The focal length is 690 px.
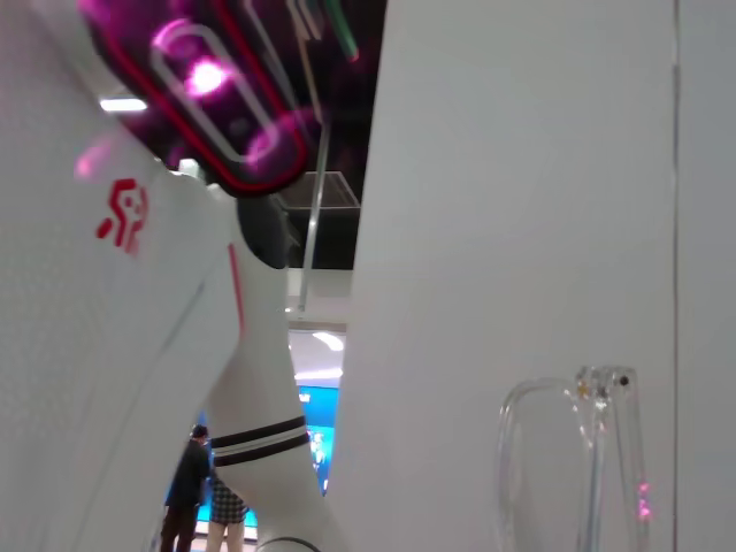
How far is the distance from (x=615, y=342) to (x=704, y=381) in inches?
3.47

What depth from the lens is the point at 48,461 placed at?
24.5 cm

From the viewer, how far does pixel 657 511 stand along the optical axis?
2.207 feet

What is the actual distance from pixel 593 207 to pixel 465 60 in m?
0.24

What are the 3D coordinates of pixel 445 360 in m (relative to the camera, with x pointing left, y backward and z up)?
(-0.078, -0.773, -0.092)

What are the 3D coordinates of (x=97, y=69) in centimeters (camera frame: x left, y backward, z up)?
(9.2, -23.4, 6.9)

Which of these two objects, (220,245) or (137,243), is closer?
(137,243)

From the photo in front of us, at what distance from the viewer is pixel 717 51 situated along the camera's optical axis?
2.465 ft

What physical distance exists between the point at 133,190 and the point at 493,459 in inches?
22.17

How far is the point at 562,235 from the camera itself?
2.496 ft

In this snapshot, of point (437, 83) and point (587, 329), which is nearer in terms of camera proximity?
point (587, 329)

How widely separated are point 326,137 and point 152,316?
9.540ft

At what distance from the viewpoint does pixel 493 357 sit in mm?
756

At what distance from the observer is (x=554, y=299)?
74.8 centimetres

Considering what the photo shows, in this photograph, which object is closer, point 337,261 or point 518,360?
point 518,360

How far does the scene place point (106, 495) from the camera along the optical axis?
0.28m

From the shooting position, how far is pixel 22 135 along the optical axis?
0.709ft

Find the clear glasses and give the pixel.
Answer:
[599, 449]
